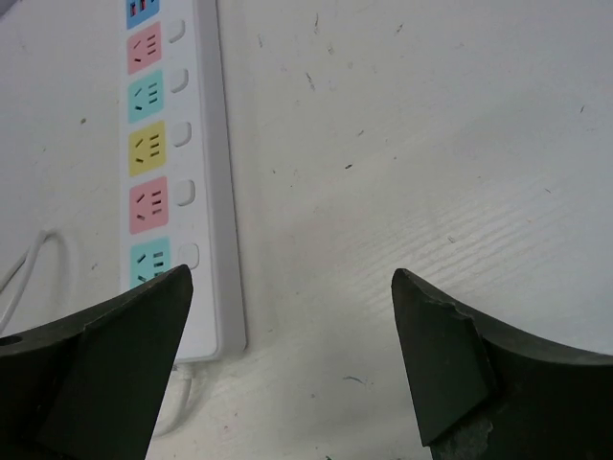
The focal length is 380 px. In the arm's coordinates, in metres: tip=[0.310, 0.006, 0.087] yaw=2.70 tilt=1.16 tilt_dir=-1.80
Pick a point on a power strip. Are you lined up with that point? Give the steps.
Power strip: at (177, 200)
Going straight down, the gripper lands at: (350, 291)
Offset right in the image ≈ -0.101 m
Offset up in the image ≈ 0.057 m
Image right, in the arm's axes = (cos(yaw), sin(yaw)) = (cos(2.70), sin(2.70)) = (-0.904, 0.427)
Image up, in the arm's axes = (-sin(yaw), cos(yaw)) = (-0.427, -0.904)
Move = offset right * image right + offset up * image up = -0.101 * (-0.904, 0.427) + 0.057 * (-0.427, -0.904) = (0.067, -0.095) m
Goal = tip + move = (0.310, 0.006) + (0.067, -0.095) = (0.377, -0.089) m
Length of the move = sqrt(0.067^2 + (-0.095)^2) = 0.116 m
Lined up (within 0.02 m)? 0.116 >= 0.02, so no
